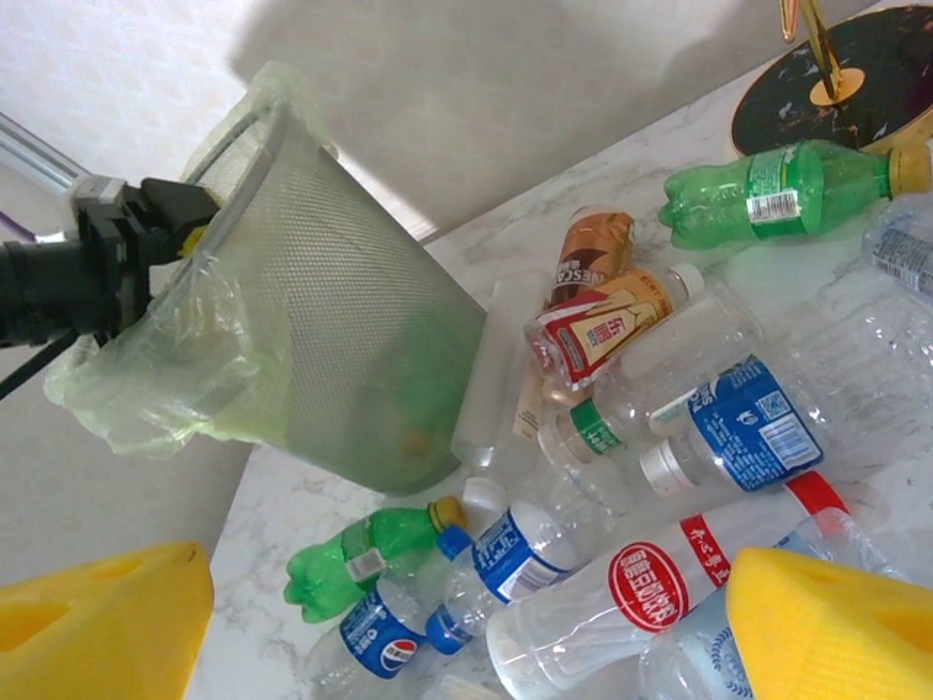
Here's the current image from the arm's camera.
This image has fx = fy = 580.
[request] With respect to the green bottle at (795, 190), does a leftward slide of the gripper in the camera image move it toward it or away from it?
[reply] Away from it
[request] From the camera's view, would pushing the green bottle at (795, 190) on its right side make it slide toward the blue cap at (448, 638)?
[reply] Yes
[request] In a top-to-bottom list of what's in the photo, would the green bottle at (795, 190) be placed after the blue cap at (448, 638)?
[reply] No
